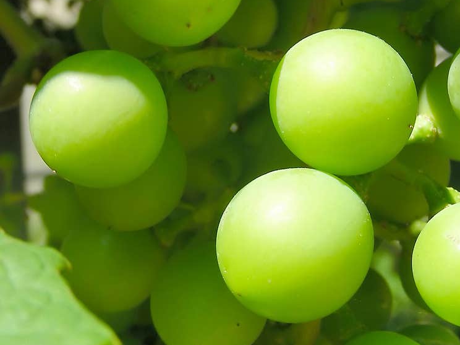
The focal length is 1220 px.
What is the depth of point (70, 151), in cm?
12.7
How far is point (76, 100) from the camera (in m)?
0.13
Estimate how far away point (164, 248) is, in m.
0.15
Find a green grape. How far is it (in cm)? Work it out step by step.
Location: (295, 245)
Edge pixels: (226, 282), (366, 208)
Span in pixels = √((366 - 226)² + (282 - 208)²) = 158 px
Physical span ≈ 1.6 cm
Distance from the camera = focal length · physical span / span in pixels = 1220 · 1.6 / 158 = 12.4 cm
